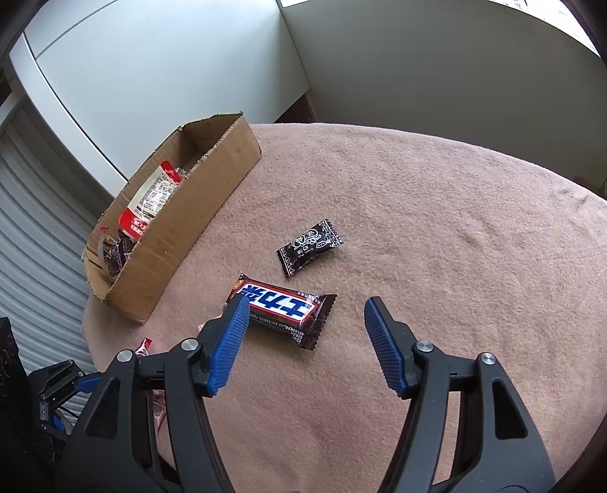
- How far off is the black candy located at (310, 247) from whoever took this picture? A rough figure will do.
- 0.18 m.
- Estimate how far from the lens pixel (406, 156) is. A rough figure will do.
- 0.21 m.
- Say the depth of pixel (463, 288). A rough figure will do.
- 0.13 m.
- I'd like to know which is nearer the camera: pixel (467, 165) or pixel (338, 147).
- Pixel (467, 165).
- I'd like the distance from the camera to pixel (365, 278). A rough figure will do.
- 0.16 m.
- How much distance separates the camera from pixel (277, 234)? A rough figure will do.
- 0.20 m.
